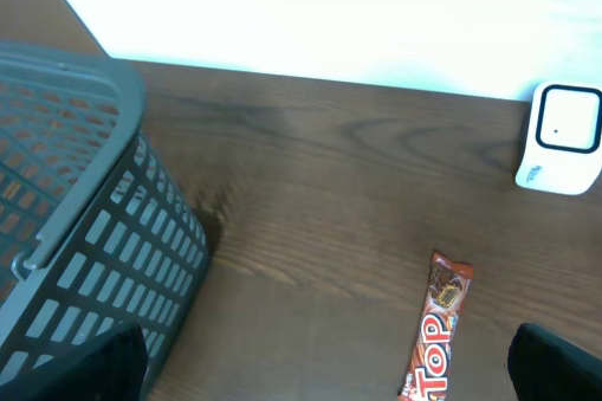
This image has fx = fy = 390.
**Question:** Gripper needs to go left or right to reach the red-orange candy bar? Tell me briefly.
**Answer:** That's right.

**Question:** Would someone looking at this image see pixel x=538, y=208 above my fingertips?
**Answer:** Yes.

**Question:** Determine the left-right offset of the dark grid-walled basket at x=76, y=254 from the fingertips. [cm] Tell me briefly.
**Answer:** Roughly 18.0 centimetres left.

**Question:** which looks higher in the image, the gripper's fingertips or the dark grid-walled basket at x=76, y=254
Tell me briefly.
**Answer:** In the image, the dark grid-walled basket at x=76, y=254 appears higher than the gripper's fingertips.

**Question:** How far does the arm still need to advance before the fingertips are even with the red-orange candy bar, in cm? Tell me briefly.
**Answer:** About 21.6 centimetres.

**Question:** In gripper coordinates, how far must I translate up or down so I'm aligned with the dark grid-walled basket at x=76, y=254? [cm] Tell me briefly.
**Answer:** Go 8.0 centimetres down.

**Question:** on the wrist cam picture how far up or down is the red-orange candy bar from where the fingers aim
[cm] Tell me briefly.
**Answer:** Move 28.0 centimetres down.

